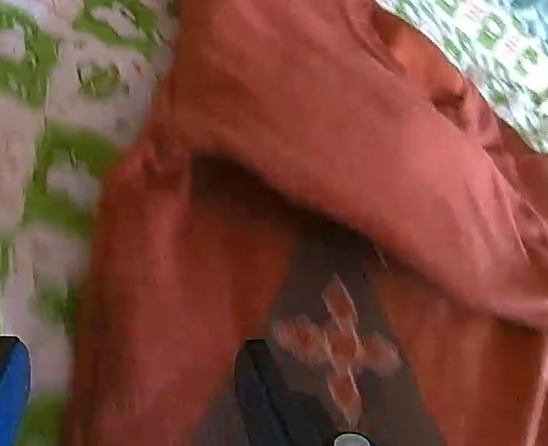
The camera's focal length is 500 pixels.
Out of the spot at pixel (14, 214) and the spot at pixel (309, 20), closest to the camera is the spot at pixel (14, 214).
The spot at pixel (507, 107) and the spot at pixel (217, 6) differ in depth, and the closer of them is the spot at pixel (217, 6).
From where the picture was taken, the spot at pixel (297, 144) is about 19 centimeters away.
